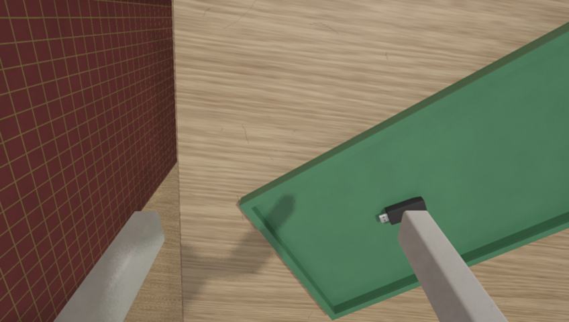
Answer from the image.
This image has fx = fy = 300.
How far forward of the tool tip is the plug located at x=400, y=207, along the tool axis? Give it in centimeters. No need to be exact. 11 cm
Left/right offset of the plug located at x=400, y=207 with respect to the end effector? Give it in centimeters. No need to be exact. 10 cm to the right
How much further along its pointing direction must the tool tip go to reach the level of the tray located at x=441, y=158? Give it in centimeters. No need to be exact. 11 cm
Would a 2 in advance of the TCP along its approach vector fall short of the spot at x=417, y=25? Yes
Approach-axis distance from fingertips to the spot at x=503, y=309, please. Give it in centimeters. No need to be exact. 11 cm
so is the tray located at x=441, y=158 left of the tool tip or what No
